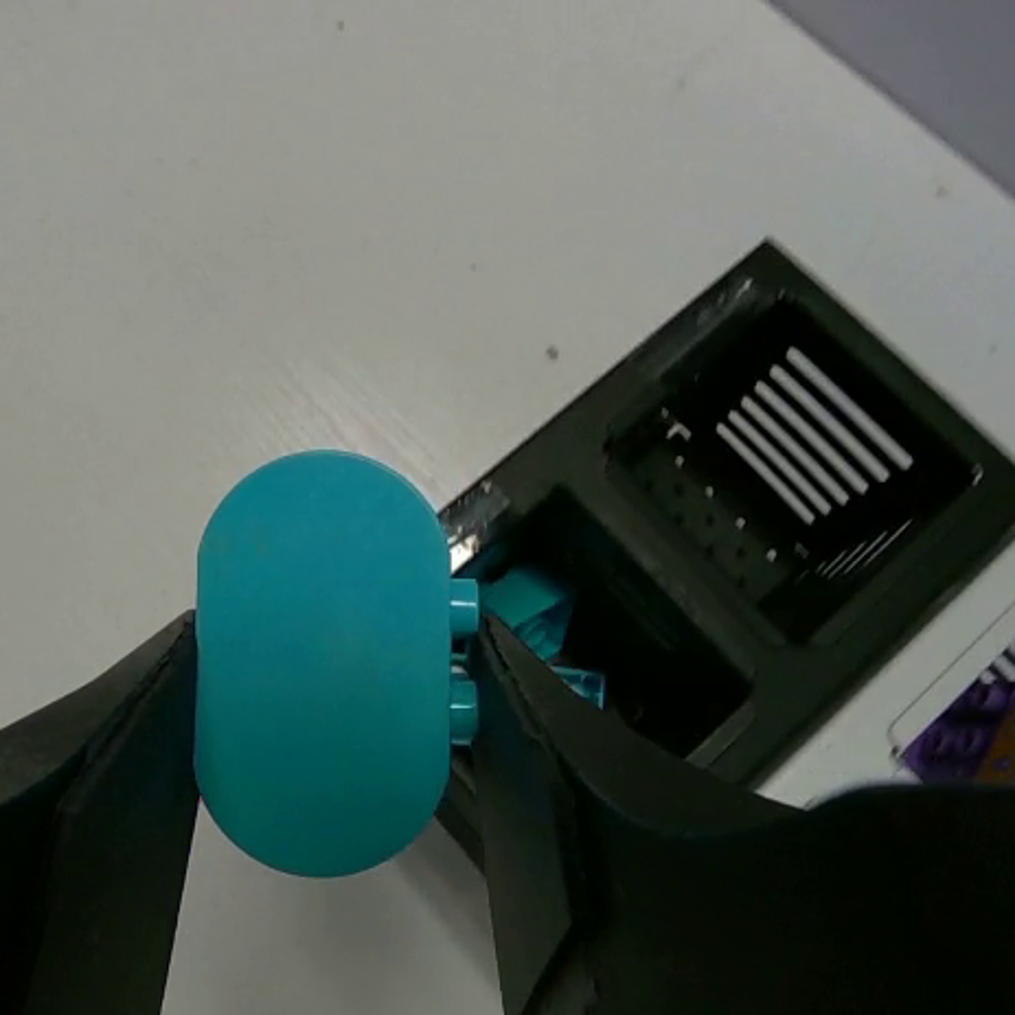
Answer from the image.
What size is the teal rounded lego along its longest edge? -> ~0.064 meters
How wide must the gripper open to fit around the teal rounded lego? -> ~0.038 meters
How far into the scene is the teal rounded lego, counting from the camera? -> ~0.129 meters
